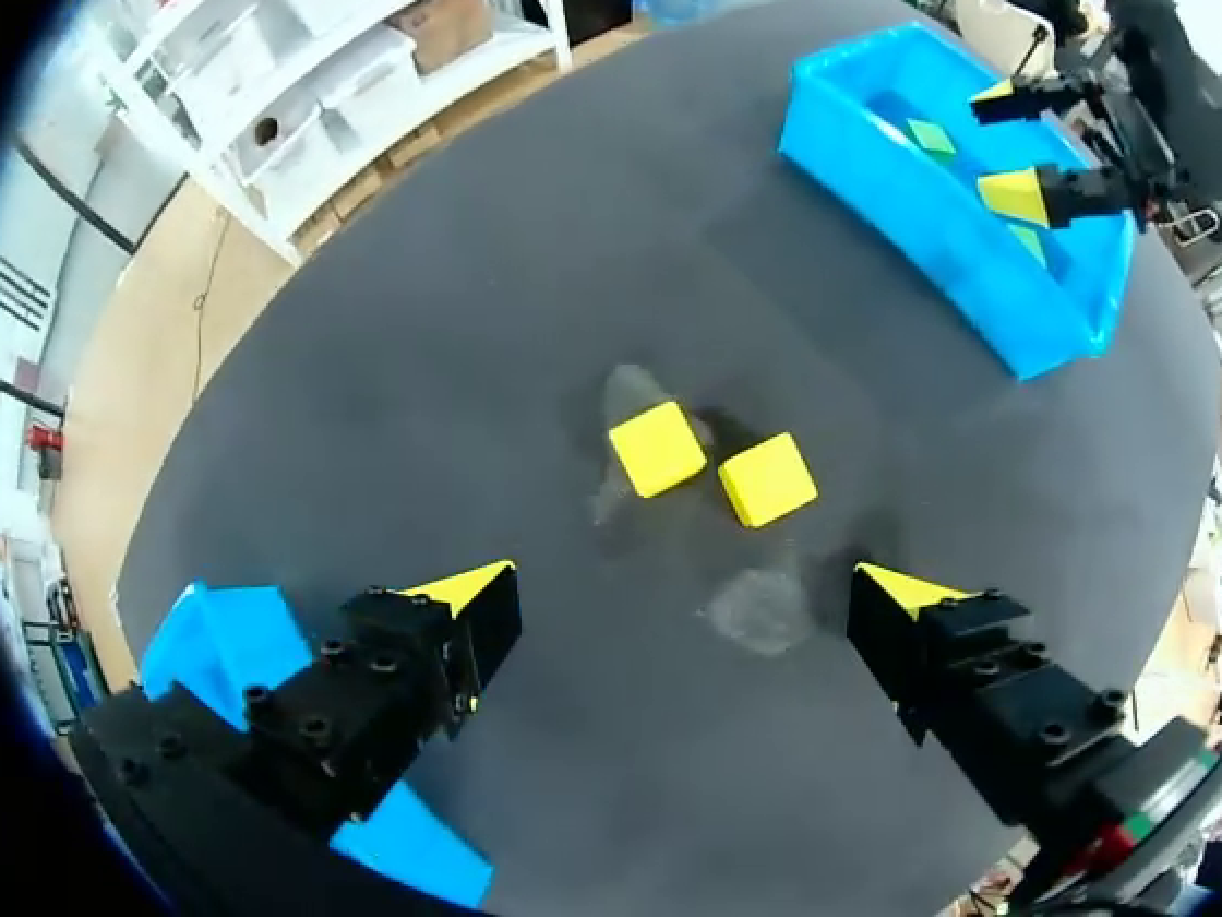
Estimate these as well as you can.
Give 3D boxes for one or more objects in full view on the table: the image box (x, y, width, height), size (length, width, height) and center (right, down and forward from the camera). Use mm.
- yellow cube: [718, 432, 100, 96], [34, 30, 30], [65, 12, 193] mm

